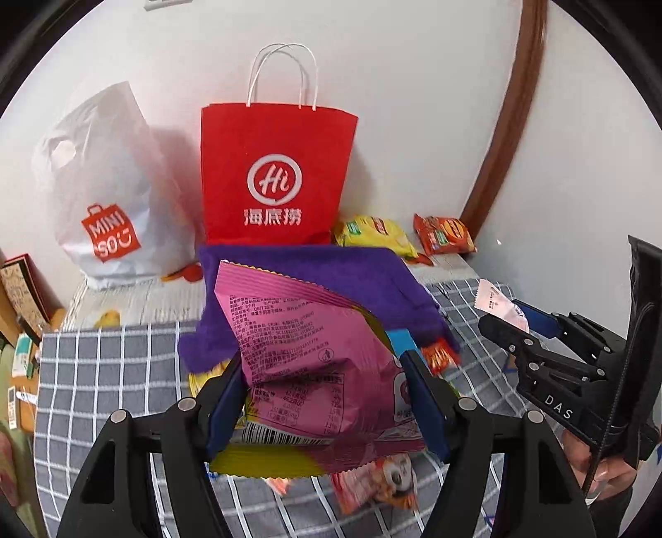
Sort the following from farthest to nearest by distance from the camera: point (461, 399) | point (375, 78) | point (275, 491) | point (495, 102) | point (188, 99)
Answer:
point (495, 102) → point (375, 78) → point (188, 99) → point (275, 491) → point (461, 399)

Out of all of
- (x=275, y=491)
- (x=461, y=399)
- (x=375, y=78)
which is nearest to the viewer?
(x=461, y=399)

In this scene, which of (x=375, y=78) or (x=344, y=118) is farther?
(x=375, y=78)

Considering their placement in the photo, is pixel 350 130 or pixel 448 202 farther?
pixel 448 202

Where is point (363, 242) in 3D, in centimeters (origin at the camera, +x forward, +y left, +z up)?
(49.7, -7.3, 8.9)

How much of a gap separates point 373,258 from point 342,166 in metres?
0.183

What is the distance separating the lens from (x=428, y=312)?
37.6cm

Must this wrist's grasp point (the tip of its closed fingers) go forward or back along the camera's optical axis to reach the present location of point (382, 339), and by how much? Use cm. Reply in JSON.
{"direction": "back", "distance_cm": 2.7}

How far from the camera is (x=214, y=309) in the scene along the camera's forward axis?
30.6 centimetres

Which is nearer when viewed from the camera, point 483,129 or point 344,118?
point 344,118

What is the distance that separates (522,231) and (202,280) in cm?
75.1

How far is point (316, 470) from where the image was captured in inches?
3.30

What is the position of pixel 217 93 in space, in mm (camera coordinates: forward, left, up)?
(301, 179, 321)

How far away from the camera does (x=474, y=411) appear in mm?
65

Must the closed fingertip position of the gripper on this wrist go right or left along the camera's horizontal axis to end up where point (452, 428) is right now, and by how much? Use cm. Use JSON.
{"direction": "right", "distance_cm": 3.9}

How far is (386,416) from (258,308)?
67mm

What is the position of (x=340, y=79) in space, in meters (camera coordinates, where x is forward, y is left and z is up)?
(0.345, -0.026, 0.373)

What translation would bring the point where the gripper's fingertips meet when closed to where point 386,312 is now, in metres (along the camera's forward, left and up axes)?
(0.267, -0.096, -0.005)

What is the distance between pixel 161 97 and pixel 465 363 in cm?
65.6

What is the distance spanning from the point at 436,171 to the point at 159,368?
691 millimetres

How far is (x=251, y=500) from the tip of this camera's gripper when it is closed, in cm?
19.1

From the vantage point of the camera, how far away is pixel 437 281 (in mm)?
496

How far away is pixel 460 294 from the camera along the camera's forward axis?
0.472 metres

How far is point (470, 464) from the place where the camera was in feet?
0.149

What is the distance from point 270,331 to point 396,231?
0.510 m

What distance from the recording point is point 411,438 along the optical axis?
3.83 inches

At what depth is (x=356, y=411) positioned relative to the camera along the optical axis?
85 mm
